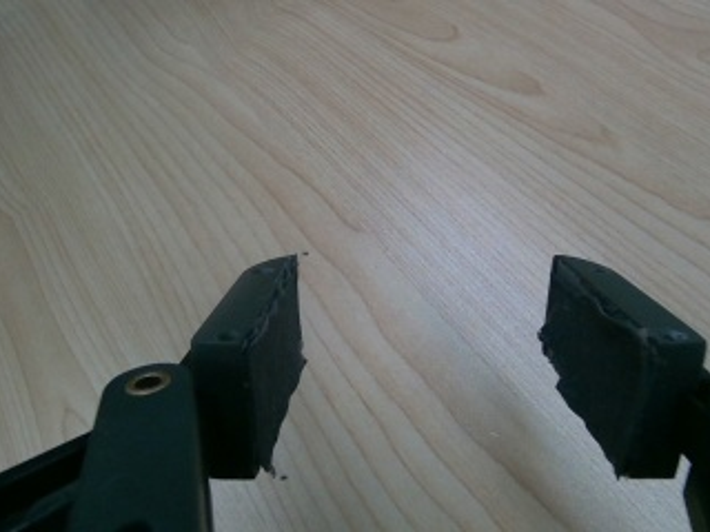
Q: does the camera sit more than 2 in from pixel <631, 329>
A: Yes.
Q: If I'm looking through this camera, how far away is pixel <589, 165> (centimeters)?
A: 17.4 cm.
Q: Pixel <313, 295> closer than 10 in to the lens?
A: Yes.
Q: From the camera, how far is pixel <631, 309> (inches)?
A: 2.9 in.
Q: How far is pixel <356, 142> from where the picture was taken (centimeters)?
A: 20.5 cm.
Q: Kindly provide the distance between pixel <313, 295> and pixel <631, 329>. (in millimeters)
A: 125 mm.
